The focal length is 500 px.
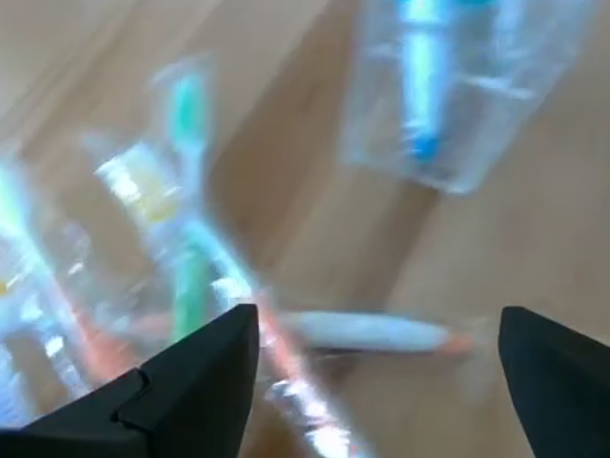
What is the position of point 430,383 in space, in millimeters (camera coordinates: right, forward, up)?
(45, 174, -55)

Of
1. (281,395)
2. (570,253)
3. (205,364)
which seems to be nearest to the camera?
(205,364)

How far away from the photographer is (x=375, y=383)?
0.173 metres

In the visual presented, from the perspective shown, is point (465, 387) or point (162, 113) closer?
point (465, 387)

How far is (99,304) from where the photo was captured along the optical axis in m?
0.179

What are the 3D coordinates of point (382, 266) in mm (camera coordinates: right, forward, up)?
(30, 191, -14)

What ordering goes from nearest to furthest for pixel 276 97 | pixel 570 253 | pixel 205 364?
pixel 205 364 < pixel 570 253 < pixel 276 97

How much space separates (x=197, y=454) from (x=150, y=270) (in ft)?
0.398

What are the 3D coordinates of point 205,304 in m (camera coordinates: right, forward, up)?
(-0.034, 0.174, -0.026)

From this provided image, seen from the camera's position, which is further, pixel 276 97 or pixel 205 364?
pixel 276 97

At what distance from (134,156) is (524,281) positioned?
6.31 inches

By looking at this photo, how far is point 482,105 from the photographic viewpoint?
0.726 feet

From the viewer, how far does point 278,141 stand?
21.1cm

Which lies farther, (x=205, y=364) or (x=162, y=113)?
(x=162, y=113)

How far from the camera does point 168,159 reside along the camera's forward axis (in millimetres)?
201

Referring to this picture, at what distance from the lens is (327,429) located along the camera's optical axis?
0.164m

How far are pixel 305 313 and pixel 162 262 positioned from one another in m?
0.055

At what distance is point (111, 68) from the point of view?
22.3 cm

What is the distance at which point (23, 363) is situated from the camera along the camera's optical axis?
172 millimetres

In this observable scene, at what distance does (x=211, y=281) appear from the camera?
17.7cm

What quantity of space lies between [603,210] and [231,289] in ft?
0.511

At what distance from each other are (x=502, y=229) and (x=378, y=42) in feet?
0.342

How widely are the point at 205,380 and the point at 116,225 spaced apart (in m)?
0.134
